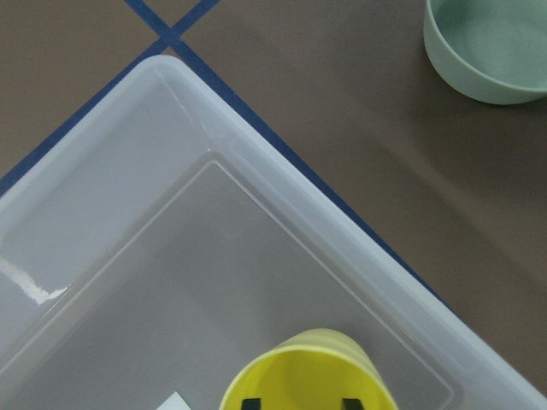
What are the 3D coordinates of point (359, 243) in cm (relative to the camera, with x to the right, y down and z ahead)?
(3.4, 1.4, 15.9)

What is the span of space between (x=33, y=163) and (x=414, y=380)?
0.288m

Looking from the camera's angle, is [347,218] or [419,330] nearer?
[347,218]

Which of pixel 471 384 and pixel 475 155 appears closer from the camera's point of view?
pixel 471 384

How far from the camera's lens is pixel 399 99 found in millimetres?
266

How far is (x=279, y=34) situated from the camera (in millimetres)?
279

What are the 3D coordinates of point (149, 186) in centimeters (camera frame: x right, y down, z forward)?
(-7.9, -1.3, 25.2)

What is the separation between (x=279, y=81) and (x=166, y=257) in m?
0.141

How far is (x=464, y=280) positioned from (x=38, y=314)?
0.270m

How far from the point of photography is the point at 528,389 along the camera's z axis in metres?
0.145

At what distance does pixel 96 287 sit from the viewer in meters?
0.258

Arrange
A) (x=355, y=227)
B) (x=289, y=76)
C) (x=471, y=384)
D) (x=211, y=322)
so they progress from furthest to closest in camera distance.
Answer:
(x=289, y=76) → (x=211, y=322) → (x=471, y=384) → (x=355, y=227)

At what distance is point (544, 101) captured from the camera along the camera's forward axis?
0.259 m

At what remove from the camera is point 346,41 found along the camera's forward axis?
275mm

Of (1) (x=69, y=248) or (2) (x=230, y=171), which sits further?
(2) (x=230, y=171)

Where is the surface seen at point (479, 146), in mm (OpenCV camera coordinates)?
(133, -39, 257)

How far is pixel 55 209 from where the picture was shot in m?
0.196

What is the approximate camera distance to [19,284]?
8.66 inches

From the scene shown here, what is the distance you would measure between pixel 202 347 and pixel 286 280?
6.6 centimetres

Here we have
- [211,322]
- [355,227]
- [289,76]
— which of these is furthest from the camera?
[289,76]

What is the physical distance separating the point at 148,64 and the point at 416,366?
220mm

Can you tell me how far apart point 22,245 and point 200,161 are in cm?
11.4

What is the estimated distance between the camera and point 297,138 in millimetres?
266
